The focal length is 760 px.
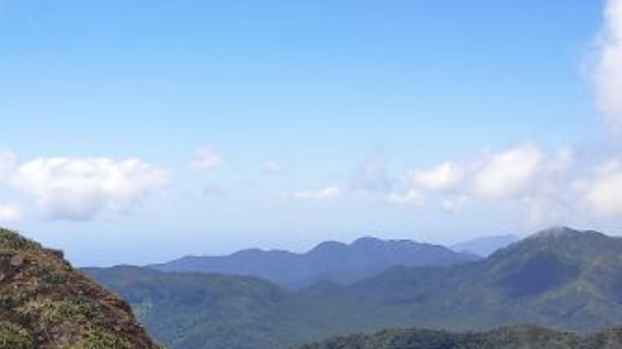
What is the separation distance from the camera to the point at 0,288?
19100 millimetres

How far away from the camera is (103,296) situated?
20.5 metres

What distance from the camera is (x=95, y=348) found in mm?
16020

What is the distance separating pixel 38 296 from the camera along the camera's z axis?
1877 centimetres

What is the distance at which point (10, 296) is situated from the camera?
18.6 meters

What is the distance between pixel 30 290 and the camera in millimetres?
19012
